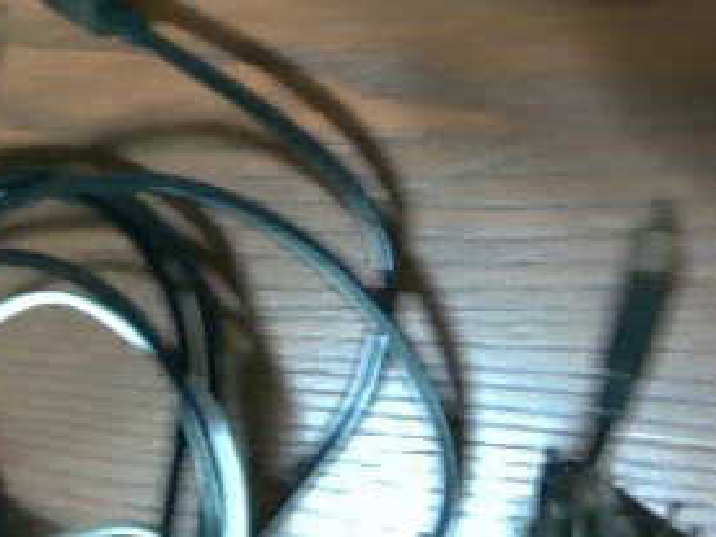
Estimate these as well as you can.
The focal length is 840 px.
[request] By how much does the camera's distance to the spot at (42, 315) exceed its distance to the spot at (678, 463)? Use cm. Answer in a sentence.
[reply] Along the optical axis, the spot at (42, 315) lies beyond the spot at (678, 463) by 3.9 centimeters.
[request] Work out whether the spot at (333, 489) or the spot at (507, 29) is the more distant one. Answer in a sentence.
[reply] Of the spot at (333, 489) and the spot at (507, 29), the one farther from the camera is the spot at (333, 489).
[request] Camera distance of the spot at (494, 138)? Use cm. Answer in a sentence.
[reply] In camera coordinates, the spot at (494, 138) has a depth of 16.0 centimeters.
[request] Could you estimate how far the spot at (141, 73) is from the camera? Use cm. Answer in a sentence.
[reply] The camera is separated from the spot at (141, 73) by 18.0 centimeters.
